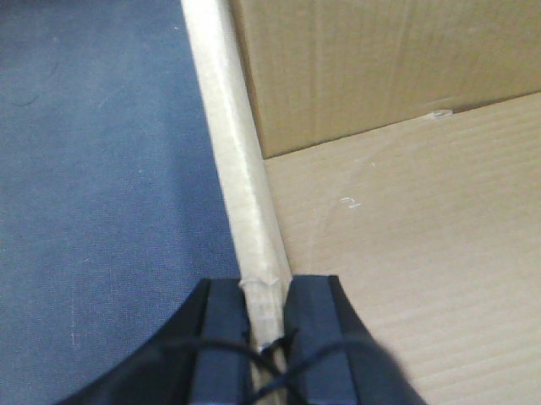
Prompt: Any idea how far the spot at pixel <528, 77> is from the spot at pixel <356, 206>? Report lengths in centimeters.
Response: 16.9 centimeters

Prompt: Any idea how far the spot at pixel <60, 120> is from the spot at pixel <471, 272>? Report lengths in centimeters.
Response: 55.1 centimeters

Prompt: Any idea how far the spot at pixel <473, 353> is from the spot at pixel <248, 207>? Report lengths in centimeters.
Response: 21.8 centimeters

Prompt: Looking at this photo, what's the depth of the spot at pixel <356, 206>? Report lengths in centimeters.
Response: 30.8 centimeters

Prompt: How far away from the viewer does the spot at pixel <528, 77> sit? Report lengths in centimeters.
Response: 32.3 centimeters

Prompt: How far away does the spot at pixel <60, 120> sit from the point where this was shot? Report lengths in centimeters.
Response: 59.7 centimeters

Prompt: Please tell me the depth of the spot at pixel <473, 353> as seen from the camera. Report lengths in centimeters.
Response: 25.7 centimeters

